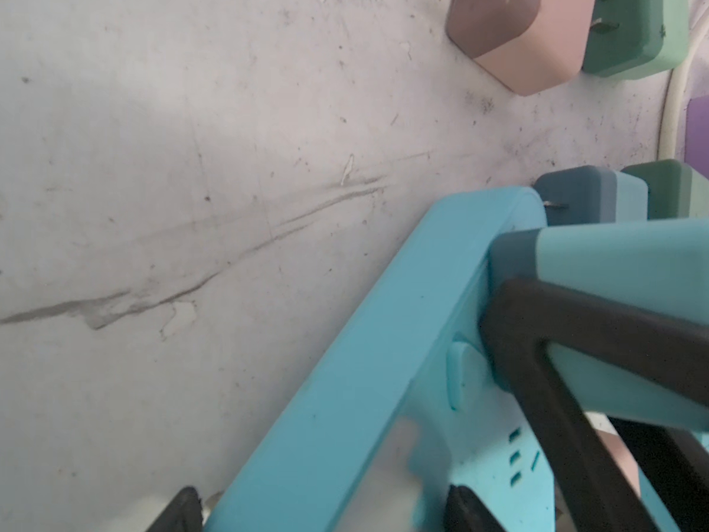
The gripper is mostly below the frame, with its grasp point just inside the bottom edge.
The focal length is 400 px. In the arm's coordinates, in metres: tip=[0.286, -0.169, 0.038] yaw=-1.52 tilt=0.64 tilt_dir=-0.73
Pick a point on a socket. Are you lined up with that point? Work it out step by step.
Socket: pixel (352, 396)
Spot straight below the gripper: (325, 516)
Offset right in the picture ≈ 0.005 m
Offset up in the picture ≈ 0.027 m
Picture right, in the arm's axes = (cos(yaw), sin(yaw)) = (cos(-1.52), sin(-1.52)) = (0.051, -0.999)
Picture up, in the arm's axes = (-sin(yaw), cos(yaw)) = (0.999, 0.051)
Move = offset right × picture right + offset up × picture up = 0.005 × (0.051, -0.999) + 0.027 × (0.999, 0.051) = (0.027, -0.004) m
Target = tip + move = (0.286, -0.169) + (0.027, -0.004) = (0.313, -0.173) m
Distance to move = √(0.027² + (-0.004)²) = 0.027 m
Lined up (within 0.02 m)? 0.027 ≥ 0.02, so no
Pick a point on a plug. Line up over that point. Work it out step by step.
Plug: pixel (629, 287)
Spot straight below the gripper: (325, 516)
Offset right in the picture ≈ 0.053 m
Offset up in the picture ≈ 0.050 m
Picture right, in the arm's axes = (cos(yaw), sin(yaw)) = (cos(-1.52), sin(-1.52)) = (0.051, -0.999)
Picture up, in the arm's axes = (-sin(yaw), cos(yaw)) = (0.999, 0.051)
Move = offset right × picture right + offset up × picture up = 0.053 × (0.051, -0.999) + 0.050 × (0.999, 0.051) = (0.053, -0.050) m
Target = tip + move = (0.286, -0.169) + (0.053, -0.050) = (0.339, -0.219) m
Distance to move = √(0.053² + (-0.050)²) = 0.073 m
Lined up already (within 0.02 m)? 0.073 ≥ 0.02, so no
